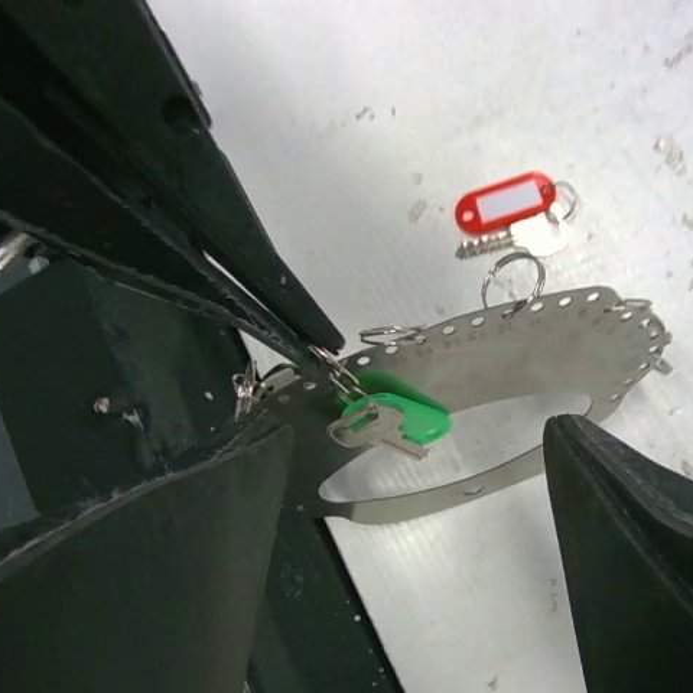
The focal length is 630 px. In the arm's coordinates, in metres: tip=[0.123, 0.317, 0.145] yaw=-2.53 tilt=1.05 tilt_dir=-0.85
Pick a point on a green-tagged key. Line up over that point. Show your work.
Green-tagged key: at (428, 422)
Spot straight below the gripper: (474, 436)
Error right in the picture ≈ -0.009 m
Error up in the picture ≈ 0.003 m
Picture right, in the arm's axes = (cos(yaw), sin(yaw)) = (cos(-2.53), sin(-2.53)) = (-0.819, -0.574)
Picture up, in the arm's axes = (-sin(yaw), cos(yaw)) = (0.574, -0.819)
Move = error right · picture right + error up · picture up = -0.009 · (-0.819, -0.574) + 0.003 · (0.574, -0.819) = (0.009, 0.003) m
Goal = tip + move = (0.123, 0.317) + (0.009, 0.003) = (0.132, 0.320) m
Length of the move = √(0.009² + 0.003²) = 0.009 m
Lined up before the move (within 0.02 m)? 0.009 < 0.02, so yes
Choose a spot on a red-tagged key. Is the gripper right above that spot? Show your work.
Red-tagged key: at (517, 198)
Spot straight below the gripper: (474, 436)
Error right in the picture ≈ 0.023 m
Error up in the picture ≈ 0.112 m
Picture right, in the arm's axes = (cos(yaw), sin(yaw)) = (cos(-2.53), sin(-2.53)) = (-0.819, -0.574)
Picture up, in the arm's axes = (-sin(yaw), cos(yaw)) = (0.574, -0.819)
Move = error right · picture right + error up · picture up = 0.023 · (-0.819, -0.574) + 0.112 · (0.574, -0.819) = (0.045, -0.105) m
Goal = tip + move = (0.123, 0.317) + (0.045, -0.105) = (0.168, 0.212) m
Length of the move = √(0.045² + (-0.105)²) = 0.114 m
Lined up (within 0.02 m)? 0.114 ≥ 0.02, so no
